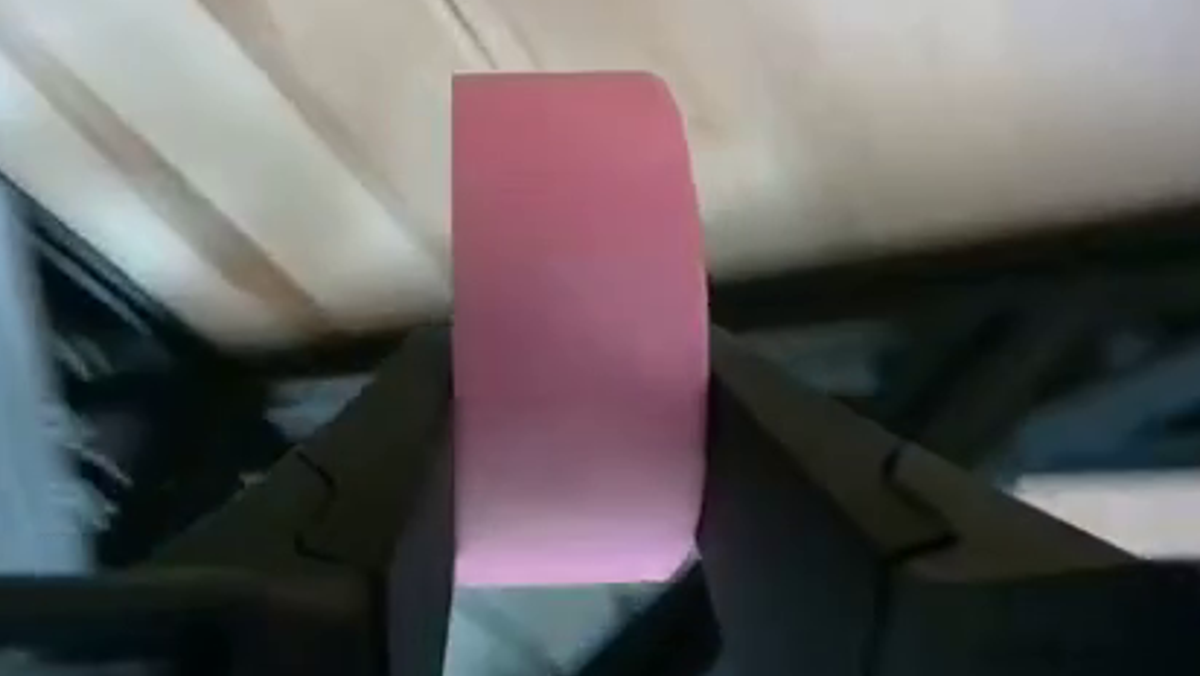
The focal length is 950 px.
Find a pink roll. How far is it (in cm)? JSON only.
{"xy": [581, 281], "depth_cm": 9.1}
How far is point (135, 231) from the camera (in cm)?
25.8
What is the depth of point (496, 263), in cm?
9.2
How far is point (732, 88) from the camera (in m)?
0.177
